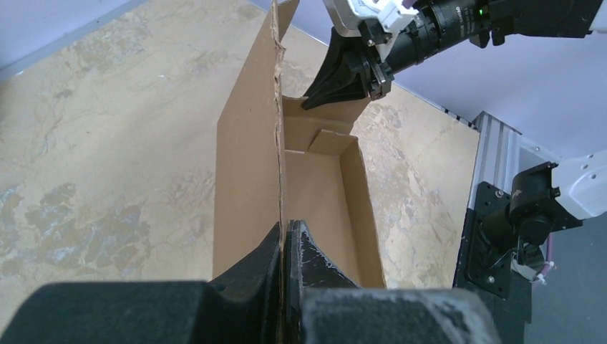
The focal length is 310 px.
1. Which of the surface at <136, 64> or the surface at <186, 227> is the shorter distance from the camera?
the surface at <186, 227>
2. What is the direct line distance between the surface at <400, 84> and the surface at <190, 94>? Report lengths in centimetres.
43.9 cm
3. The surface at <423, 263> — depth? Report lengths in centimetres.
46.0 cm
